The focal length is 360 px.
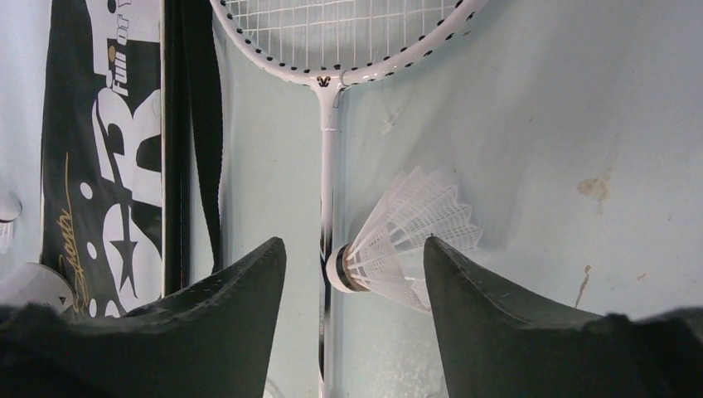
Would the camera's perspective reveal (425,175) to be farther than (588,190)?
Yes

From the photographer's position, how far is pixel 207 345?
0.073 meters

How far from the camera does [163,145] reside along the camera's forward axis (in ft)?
0.818

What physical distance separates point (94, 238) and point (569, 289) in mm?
392

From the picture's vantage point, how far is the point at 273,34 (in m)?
0.202

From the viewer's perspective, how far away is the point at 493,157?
160 millimetres

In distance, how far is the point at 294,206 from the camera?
221 millimetres

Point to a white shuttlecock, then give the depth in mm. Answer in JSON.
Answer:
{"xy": [406, 240], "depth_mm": 175}

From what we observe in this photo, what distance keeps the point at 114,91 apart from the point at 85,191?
11.6 cm

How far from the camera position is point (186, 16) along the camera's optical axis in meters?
0.224

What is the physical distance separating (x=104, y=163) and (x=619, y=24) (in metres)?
0.360

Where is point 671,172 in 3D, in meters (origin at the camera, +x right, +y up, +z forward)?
(0.117, 0.010, 0.130)

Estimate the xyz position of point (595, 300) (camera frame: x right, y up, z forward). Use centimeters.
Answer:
(10.3, -4.3, 15.0)

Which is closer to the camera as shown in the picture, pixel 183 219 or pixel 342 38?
pixel 342 38

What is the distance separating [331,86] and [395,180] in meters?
0.058

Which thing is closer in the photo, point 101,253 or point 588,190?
point 588,190

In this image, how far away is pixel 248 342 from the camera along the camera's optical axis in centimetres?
9.8

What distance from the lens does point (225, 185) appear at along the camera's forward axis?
24.8 cm
